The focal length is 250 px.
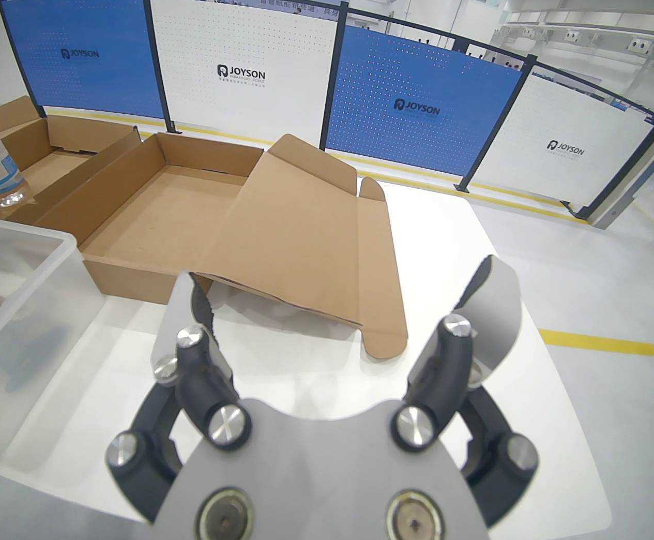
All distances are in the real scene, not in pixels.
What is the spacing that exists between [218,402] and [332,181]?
48.0cm

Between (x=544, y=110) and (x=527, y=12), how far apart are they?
1.124m

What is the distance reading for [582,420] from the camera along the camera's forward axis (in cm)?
107.2

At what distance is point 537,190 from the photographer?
7.800 feet

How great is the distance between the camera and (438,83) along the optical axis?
72.76 inches

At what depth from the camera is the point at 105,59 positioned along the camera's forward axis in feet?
6.102

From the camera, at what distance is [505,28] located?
6.649 ft

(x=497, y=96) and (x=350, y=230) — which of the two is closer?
(x=350, y=230)

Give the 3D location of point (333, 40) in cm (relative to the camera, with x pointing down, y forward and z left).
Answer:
(-172.3, 171.7, -4.9)

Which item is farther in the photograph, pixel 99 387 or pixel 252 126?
pixel 252 126

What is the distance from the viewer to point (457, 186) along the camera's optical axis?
8.033 ft

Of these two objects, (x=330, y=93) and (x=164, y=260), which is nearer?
(x=164, y=260)

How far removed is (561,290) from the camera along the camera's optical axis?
1630 millimetres

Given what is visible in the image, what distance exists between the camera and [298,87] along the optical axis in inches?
77.81

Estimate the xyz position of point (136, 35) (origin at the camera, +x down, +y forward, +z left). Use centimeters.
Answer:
(-189.9, 173.3, 155.0)

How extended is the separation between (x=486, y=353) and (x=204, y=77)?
2.749 metres

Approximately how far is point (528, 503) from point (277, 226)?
41.0cm

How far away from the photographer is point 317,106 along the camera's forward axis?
2072mm

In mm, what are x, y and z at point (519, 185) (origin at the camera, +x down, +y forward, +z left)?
(-839, 2370, -1927)

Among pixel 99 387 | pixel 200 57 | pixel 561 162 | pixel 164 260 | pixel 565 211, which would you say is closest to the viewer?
pixel 99 387

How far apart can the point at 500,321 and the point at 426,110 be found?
8.157 ft

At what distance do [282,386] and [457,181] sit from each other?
2.789 metres

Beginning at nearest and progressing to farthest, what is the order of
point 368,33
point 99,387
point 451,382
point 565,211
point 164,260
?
point 451,382, point 99,387, point 164,260, point 368,33, point 565,211
